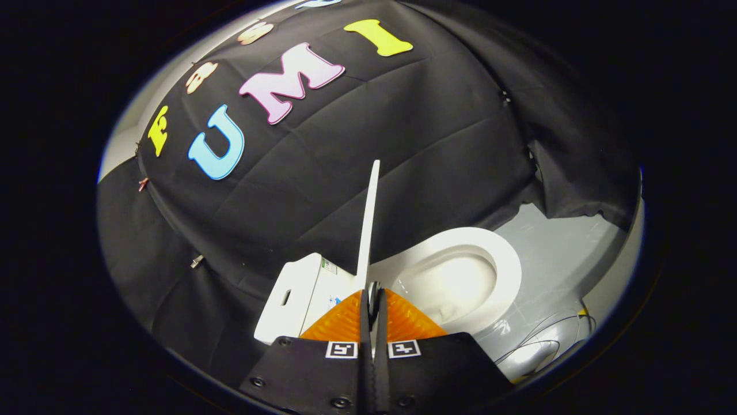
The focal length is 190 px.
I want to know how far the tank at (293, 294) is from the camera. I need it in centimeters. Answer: 43.2
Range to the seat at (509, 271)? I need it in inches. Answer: 12.4
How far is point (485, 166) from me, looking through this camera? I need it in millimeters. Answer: 707
